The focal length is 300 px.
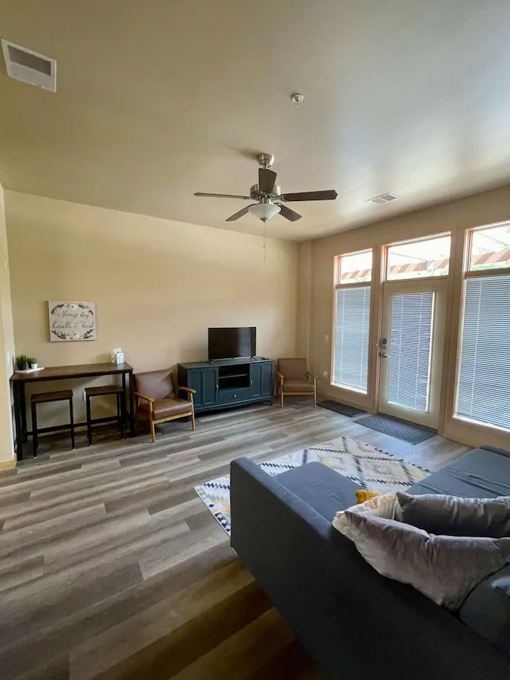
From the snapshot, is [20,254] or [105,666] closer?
[105,666]

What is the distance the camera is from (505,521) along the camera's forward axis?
1.18 meters

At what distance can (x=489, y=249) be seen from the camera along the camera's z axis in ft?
11.5

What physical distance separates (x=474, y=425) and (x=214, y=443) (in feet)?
10.3

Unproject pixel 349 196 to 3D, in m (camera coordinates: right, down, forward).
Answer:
(1.13, -1.72, 3.61)

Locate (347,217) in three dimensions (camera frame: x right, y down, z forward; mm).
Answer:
(1341, -1787, 4398)

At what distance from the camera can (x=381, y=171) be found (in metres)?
3.01

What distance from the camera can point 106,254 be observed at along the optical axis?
410 centimetres

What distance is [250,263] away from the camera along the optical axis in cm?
543

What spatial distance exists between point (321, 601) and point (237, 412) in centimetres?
369

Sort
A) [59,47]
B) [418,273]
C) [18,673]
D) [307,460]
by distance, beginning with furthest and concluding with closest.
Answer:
[418,273]
[307,460]
[59,47]
[18,673]

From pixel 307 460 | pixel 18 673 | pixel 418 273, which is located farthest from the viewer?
pixel 418 273

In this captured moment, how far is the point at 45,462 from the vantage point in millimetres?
3142

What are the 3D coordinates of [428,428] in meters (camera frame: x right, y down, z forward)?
(2.38, 1.22, 4.14)

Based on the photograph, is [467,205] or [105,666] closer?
[105,666]

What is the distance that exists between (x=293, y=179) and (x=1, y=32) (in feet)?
7.91

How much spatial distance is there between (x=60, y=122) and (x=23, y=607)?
124 inches

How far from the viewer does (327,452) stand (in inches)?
134

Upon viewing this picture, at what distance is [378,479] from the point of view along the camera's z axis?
9.38 feet

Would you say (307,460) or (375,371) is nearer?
(307,460)

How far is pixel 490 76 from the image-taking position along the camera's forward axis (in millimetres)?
1809

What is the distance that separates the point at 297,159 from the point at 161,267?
8.45 feet

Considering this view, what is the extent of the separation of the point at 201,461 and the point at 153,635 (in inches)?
68.8
